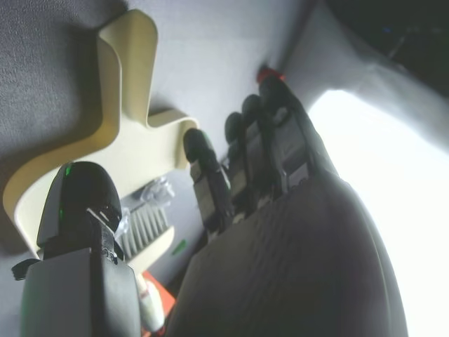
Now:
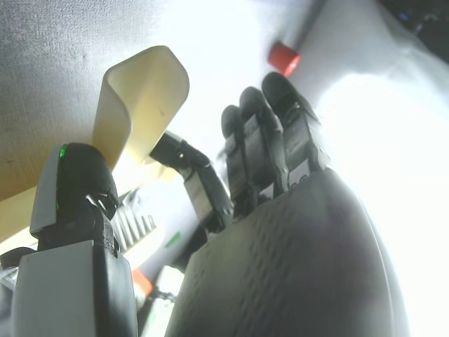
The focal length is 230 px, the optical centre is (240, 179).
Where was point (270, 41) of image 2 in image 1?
[257, 66]
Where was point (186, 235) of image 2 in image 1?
[191, 242]
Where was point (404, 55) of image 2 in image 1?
[369, 71]
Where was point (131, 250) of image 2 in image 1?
[147, 249]
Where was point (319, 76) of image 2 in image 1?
[302, 91]
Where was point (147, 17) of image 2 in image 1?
[165, 61]
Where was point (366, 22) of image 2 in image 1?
[337, 46]
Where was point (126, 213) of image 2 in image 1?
[142, 215]
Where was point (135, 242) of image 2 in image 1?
[149, 242]
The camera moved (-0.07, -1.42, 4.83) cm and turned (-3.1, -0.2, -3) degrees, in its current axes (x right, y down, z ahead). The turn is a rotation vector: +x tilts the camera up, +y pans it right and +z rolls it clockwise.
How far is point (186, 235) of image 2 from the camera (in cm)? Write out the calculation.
Same point in image 1: (191, 242)
Lens distortion: small
Corrected for the turn = (191, 242) rotated by (3.1, 0.2, 3) degrees = (190, 226)
Parallax in y = 226 - 235 = -9 px, too small to triangulate
Depth: about 69.9 cm
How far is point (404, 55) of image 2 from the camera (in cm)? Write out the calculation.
Same point in image 1: (369, 71)
Lens distortion: small
Corrected for the turn = (369, 71) rotated by (3.1, 0.2, 3) degrees = (380, 62)
Parallax in x = 380 - 404 = -24 px
Pixels from centre = 380 - 240 = 140 px
Depth = (focal length * move right - pixels from centre * move ahead) / parallax = (230 * (-0.07) - 140 * 4.83) / (-24) = (-16.1 - 676.2) / (-24) = -692.3 / (-24) = 28.8 cm
